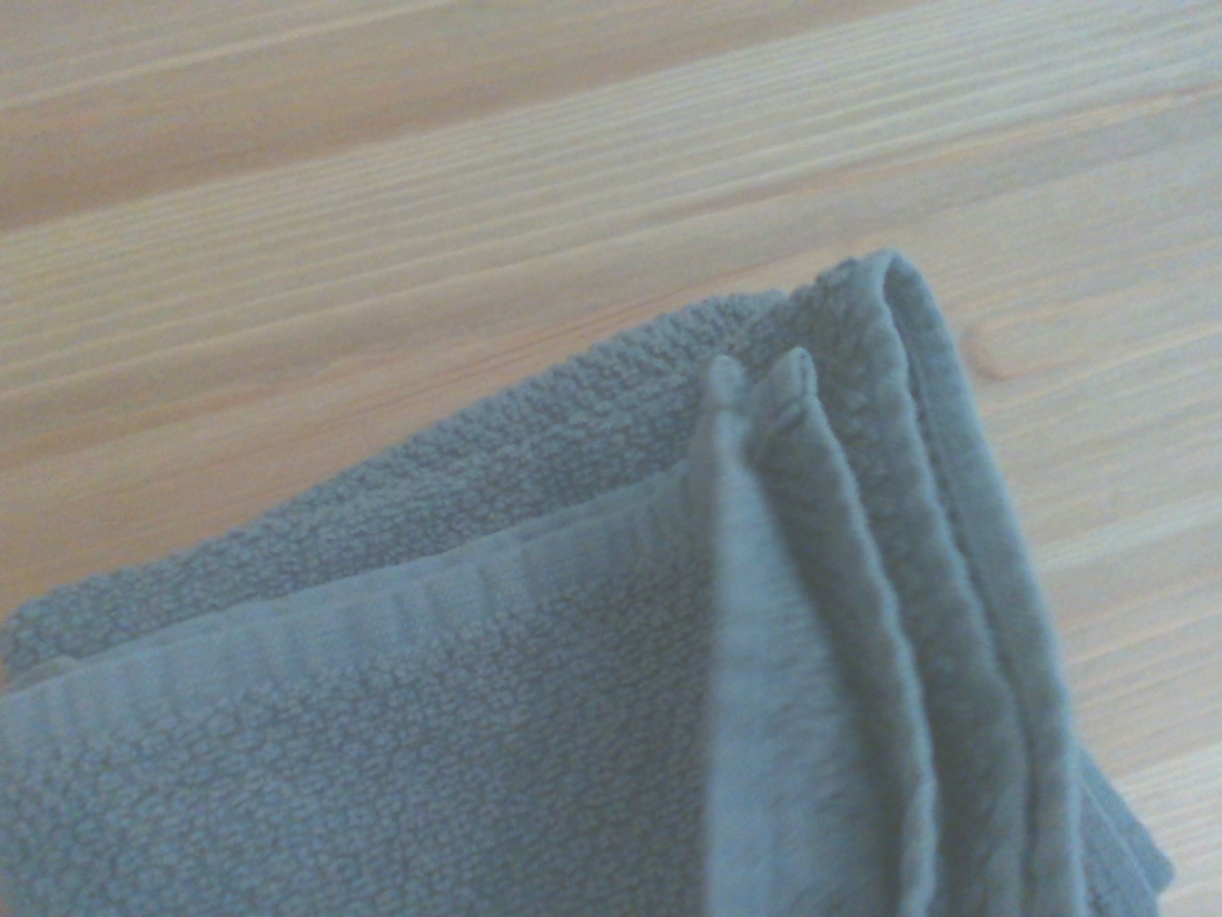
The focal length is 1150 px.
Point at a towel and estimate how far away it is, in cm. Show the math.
Pixel: (676, 631)
Edges: (81, 583), (1035, 583)
Size in the image = 1035 − 81 = 954 px
True size ≈ 21.0 cm
Depth = focal length × true size ÷ size in the image = 1150 × 21.0 ÷ 954 = 25.3 cm
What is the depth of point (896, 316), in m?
0.28
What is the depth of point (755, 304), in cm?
28.2
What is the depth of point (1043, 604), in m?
0.26
